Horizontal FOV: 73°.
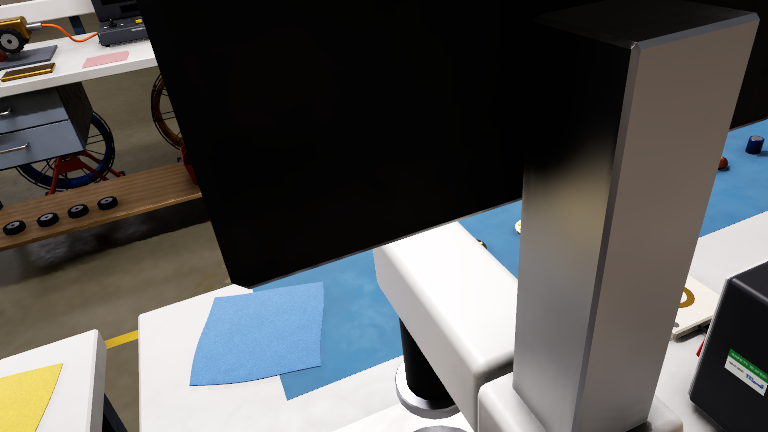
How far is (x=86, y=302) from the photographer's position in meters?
2.134

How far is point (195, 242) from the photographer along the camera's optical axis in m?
2.428

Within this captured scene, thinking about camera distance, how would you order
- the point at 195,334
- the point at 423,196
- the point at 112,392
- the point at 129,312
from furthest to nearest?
the point at 129,312 → the point at 112,392 → the point at 195,334 → the point at 423,196

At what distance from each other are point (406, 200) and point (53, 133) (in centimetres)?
213.5

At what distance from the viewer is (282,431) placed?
52.1 centimetres

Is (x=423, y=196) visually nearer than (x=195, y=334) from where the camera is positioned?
Yes

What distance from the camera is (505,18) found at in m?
0.131

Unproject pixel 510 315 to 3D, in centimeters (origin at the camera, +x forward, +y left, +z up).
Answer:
(23.8, -5.8, -4.6)

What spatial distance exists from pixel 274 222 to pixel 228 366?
20.36 inches

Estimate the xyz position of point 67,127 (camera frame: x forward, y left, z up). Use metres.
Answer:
(1.894, 1.152, 0.322)

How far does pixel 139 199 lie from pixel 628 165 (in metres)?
2.610

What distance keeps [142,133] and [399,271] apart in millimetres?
3837

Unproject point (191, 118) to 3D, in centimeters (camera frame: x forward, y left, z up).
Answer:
(11.4, 4.2, 2.1)

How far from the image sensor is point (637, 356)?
0.530ft

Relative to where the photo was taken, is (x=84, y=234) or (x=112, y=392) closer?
(x=112, y=392)

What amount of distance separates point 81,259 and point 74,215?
0.217 metres

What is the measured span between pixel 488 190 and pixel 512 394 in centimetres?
9.1

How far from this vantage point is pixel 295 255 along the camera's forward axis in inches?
5.55

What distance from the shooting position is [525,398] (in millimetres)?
196

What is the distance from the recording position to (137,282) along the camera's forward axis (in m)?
2.214

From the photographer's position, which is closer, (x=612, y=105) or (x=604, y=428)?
(x=612, y=105)

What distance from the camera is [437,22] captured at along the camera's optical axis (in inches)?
4.91

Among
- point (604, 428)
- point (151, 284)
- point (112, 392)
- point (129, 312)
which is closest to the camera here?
point (604, 428)
